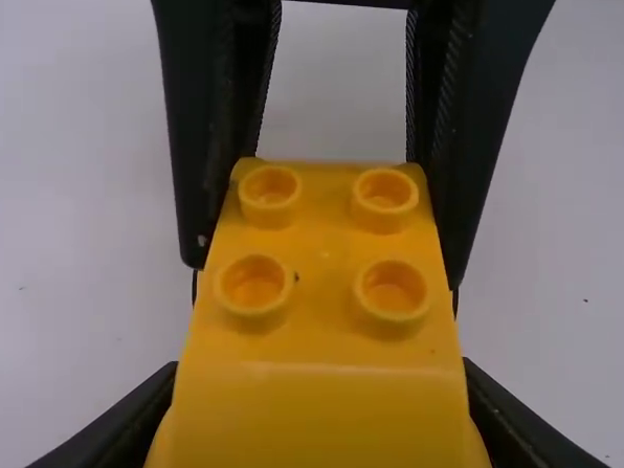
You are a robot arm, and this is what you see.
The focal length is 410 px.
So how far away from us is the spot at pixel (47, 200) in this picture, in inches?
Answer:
I'd say 5.6 in.
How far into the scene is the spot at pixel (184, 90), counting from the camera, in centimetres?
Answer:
I'd estimate 6.0 cm.
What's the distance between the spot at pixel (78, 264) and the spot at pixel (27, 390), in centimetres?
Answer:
Straight line: 3.8 cm.
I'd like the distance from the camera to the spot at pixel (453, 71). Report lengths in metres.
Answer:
0.062 m.
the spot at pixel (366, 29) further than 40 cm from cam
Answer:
no
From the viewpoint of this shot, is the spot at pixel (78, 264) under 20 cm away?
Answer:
yes
